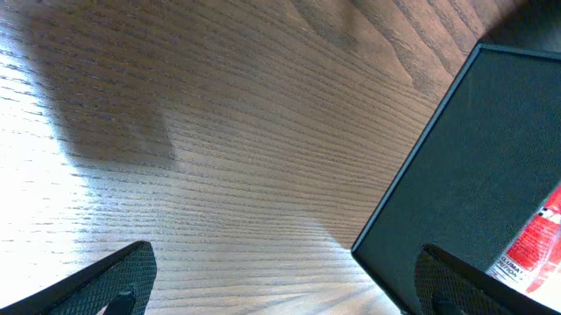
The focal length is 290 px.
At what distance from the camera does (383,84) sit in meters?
0.168

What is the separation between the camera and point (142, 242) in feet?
0.302

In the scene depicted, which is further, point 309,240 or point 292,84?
point 309,240

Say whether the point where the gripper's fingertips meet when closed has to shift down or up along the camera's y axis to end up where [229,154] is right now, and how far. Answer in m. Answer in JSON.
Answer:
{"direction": "up", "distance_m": 0.035}

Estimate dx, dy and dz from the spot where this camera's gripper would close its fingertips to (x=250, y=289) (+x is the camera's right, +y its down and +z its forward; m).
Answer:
(-0.022, 0.059, 0.104)

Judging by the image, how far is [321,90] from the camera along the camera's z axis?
0.490ft

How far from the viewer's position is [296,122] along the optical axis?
0.151m

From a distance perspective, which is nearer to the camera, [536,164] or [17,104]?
[17,104]

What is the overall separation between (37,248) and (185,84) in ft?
0.308

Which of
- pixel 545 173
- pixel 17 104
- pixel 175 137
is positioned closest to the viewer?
pixel 17 104

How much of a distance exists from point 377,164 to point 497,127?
7.3 centimetres

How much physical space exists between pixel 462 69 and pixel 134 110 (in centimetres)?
20.4

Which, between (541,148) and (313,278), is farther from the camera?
(313,278)

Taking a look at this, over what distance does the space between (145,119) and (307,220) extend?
0.122 m

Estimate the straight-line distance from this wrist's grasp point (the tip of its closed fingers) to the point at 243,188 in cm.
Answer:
6.6

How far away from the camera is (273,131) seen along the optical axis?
0.148 m

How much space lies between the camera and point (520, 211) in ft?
0.495

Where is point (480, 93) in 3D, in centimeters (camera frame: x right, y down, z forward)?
(12.7, -4.2, 18.0)

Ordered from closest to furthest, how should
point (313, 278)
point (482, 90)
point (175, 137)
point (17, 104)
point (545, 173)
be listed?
point (17, 104) < point (175, 137) < point (545, 173) < point (482, 90) < point (313, 278)

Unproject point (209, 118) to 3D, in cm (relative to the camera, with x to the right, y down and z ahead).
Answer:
(-3.3, -1.8, 12.8)

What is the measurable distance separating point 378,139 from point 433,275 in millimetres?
117

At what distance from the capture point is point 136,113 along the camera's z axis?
0.370ft

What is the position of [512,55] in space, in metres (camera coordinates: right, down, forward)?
(0.139, -0.062, 0.170)

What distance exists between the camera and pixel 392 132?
0.192m

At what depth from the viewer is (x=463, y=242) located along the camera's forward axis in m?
0.171

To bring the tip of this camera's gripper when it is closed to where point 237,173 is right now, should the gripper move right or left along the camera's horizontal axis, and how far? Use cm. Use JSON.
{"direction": "left", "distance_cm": 2.2}

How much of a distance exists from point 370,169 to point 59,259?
0.182 meters
